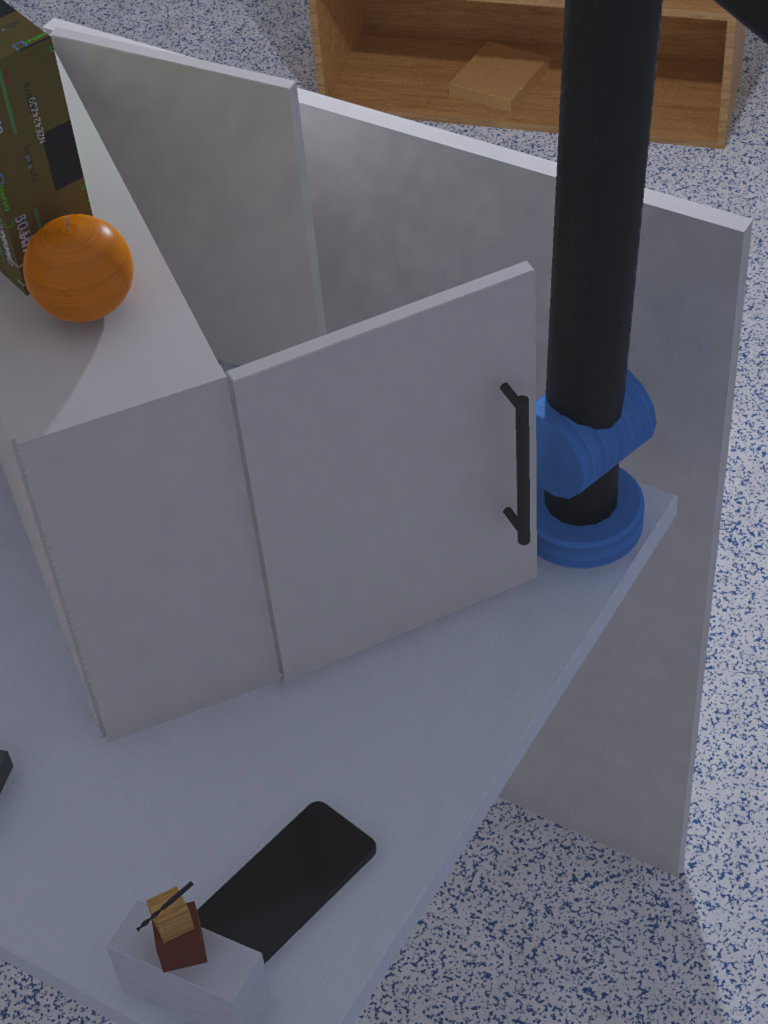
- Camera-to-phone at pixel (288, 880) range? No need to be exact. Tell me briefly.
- Somewhere near 1.4 metres.
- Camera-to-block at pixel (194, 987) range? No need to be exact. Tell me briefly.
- Somewhere near 1.3 metres.
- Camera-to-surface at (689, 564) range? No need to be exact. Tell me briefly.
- Somewhere near 1.9 metres.
